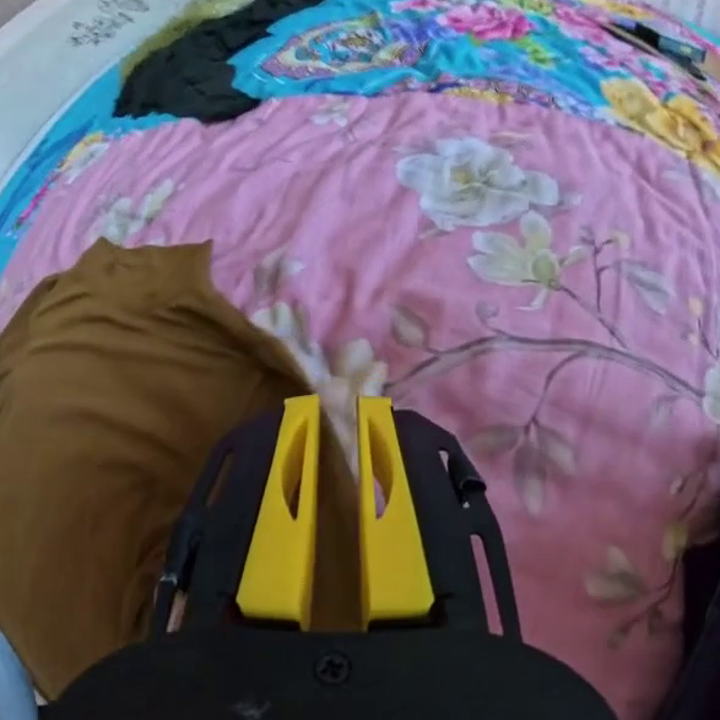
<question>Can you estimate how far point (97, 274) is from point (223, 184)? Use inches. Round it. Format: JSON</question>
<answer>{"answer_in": 7}</answer>
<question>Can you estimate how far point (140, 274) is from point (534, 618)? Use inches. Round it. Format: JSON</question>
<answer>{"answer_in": 17}</answer>
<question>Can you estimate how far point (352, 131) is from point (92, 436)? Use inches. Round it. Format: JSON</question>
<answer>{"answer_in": 15}</answer>
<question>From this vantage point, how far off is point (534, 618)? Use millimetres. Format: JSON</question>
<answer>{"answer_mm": 148}</answer>
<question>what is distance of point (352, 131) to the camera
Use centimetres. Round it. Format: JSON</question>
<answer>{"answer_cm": 31}</answer>
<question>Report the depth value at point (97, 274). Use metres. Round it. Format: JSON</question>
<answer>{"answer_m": 0.31}</answer>
